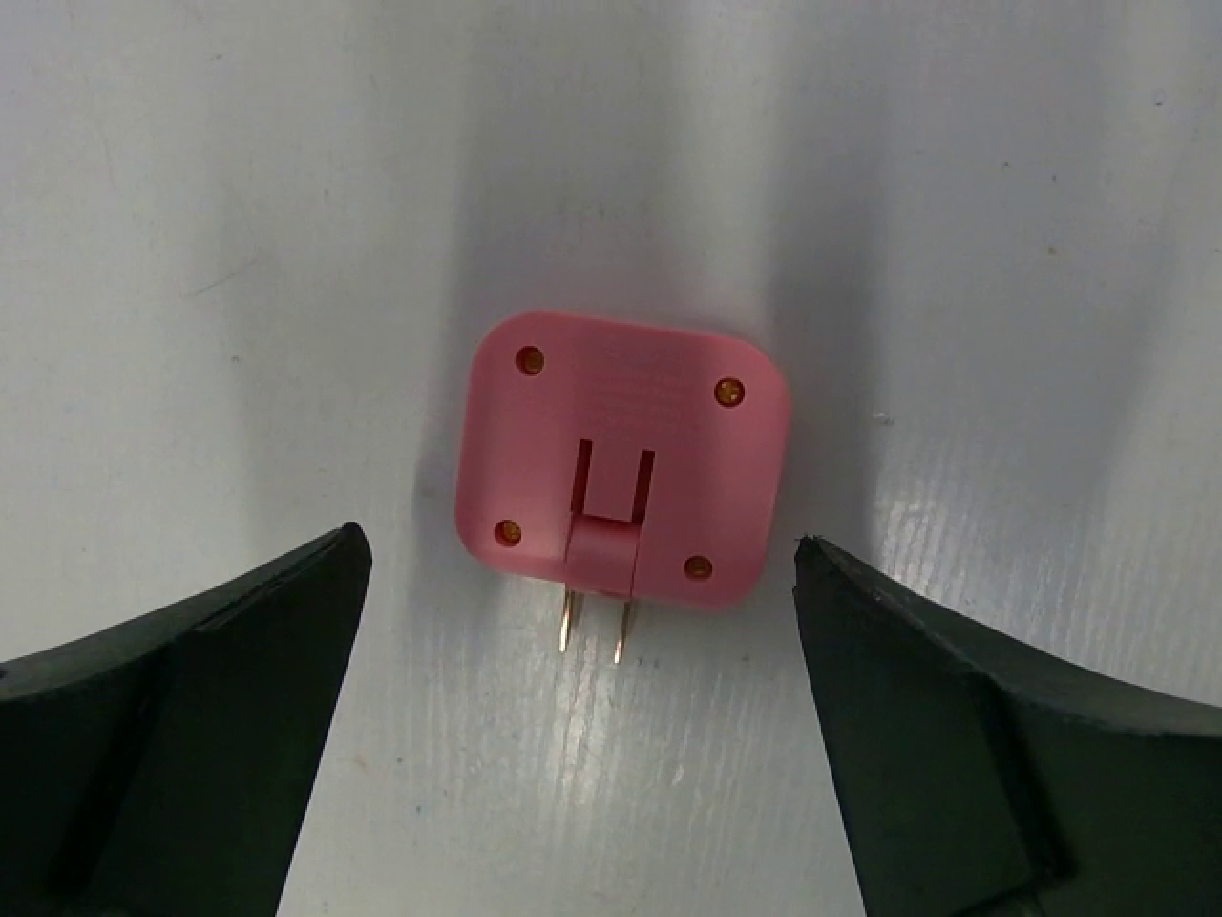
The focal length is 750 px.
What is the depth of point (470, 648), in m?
0.18
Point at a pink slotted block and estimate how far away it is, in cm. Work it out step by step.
Location: (625, 472)
Opposite edges: (464, 438), (778, 480)
Span in pixels = sqrt((778 - 464)**2 + (480 - 438)**2) = 317 px
True span ~ 6.4 cm
Distance = focal length * true span / span in pixels = 750 * 6.4 / 317 = 15.1 cm
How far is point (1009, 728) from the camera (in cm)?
7.0
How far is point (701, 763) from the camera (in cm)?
17.3
